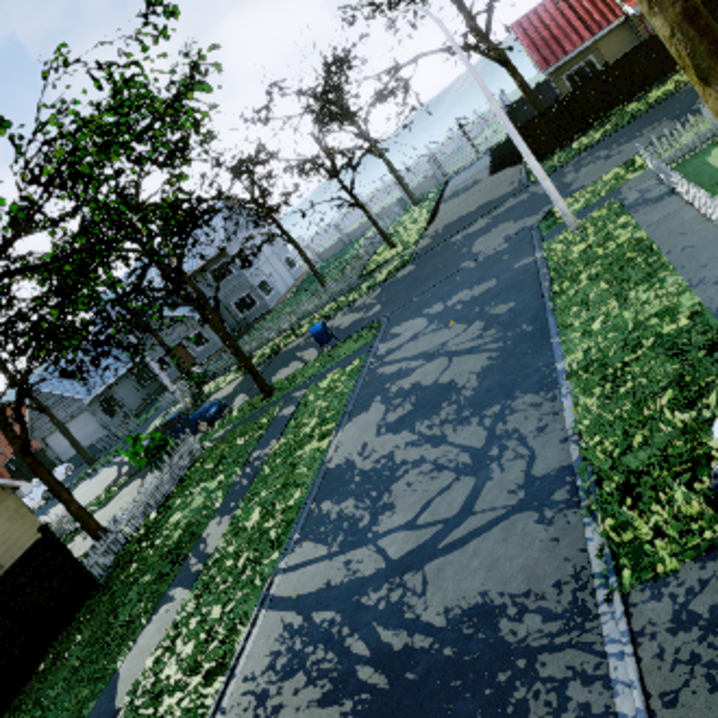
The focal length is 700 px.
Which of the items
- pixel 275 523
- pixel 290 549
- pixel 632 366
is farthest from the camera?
pixel 275 523

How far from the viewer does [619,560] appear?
28.9 ft

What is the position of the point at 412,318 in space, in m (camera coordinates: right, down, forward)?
(1.96, -1.54, 25.49)

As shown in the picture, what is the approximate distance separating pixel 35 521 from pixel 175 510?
5.78 meters

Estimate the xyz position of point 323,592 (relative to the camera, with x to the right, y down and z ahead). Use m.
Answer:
(-0.64, 4.14, 12.87)

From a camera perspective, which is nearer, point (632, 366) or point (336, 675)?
point (336, 675)

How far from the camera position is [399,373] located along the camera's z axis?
21.0 meters

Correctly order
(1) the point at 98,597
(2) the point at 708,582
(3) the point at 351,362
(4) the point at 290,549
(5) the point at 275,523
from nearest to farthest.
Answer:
(2) the point at 708,582 → (4) the point at 290,549 → (5) the point at 275,523 → (1) the point at 98,597 → (3) the point at 351,362

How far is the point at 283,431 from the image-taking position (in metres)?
23.4

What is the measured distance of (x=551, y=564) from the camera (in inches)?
376

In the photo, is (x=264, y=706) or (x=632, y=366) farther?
(x=632, y=366)

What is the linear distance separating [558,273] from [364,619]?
11.5m

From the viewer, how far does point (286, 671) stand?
1154 cm

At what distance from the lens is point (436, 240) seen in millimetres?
36347

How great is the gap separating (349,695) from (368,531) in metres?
3.91

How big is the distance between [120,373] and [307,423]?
35.4 meters

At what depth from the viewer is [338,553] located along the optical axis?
542 inches

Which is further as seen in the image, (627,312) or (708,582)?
(627,312)

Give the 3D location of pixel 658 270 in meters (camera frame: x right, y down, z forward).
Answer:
(6.41, -1.92, 14.80)

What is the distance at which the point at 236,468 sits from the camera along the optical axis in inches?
905

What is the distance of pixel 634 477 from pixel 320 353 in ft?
71.6

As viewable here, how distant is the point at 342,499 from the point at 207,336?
3787 cm

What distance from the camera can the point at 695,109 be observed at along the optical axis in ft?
81.5
